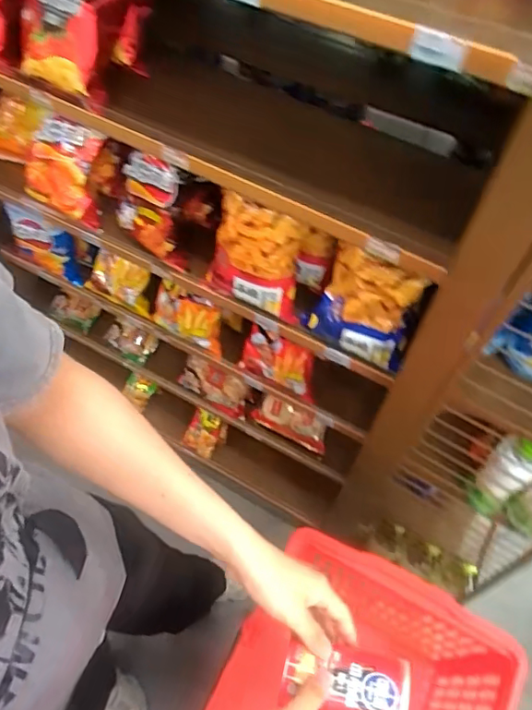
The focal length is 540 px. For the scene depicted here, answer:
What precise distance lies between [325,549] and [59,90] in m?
0.73

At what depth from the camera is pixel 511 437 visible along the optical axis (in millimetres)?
681

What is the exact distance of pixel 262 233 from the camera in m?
0.76

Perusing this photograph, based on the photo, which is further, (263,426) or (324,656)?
(263,426)

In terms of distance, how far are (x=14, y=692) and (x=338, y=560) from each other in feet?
1.24

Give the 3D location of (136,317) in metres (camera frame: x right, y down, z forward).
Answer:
(-0.277, -0.081, 1.149)

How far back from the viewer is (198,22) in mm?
845

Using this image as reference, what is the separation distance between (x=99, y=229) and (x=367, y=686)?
795 mm

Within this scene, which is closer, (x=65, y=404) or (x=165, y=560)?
(x=65, y=404)

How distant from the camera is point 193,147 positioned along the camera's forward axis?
72.2 centimetres

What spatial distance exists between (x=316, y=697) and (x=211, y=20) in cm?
90.7

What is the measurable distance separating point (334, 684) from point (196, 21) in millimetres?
917

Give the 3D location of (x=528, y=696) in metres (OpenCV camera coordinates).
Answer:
(0.701, 0.911, 1.467)

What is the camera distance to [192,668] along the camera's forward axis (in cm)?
138.7

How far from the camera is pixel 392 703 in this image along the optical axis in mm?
506

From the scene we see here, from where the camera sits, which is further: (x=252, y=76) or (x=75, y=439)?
(x=252, y=76)

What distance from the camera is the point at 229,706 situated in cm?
60.3

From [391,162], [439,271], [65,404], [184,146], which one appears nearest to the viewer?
[65,404]

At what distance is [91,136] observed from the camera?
88.9 centimetres

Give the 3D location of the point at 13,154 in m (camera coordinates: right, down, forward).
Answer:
(-0.492, -0.390, 1.036)

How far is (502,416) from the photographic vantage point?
647 mm

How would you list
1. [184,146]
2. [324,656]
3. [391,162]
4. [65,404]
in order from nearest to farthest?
[65,404]
[324,656]
[184,146]
[391,162]

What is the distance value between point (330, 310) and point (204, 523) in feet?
1.36
